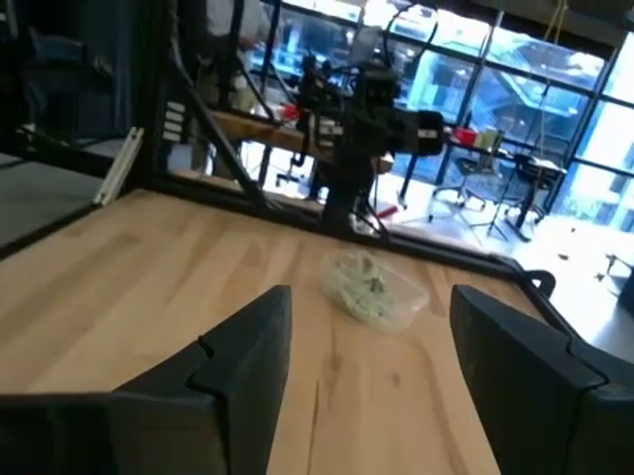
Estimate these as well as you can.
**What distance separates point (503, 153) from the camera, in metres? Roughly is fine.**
3.82

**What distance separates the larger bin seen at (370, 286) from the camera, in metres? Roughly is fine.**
0.56

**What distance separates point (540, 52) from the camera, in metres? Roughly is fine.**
4.02

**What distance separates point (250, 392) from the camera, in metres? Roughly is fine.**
0.07

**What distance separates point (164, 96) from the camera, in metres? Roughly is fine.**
0.74

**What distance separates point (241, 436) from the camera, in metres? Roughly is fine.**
0.07

